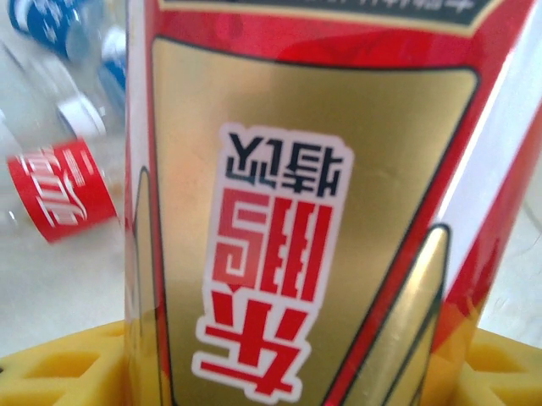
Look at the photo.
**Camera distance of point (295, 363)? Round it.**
5 cm

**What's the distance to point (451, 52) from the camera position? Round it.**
4 cm

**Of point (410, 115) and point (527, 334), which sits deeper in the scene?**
Point (527, 334)

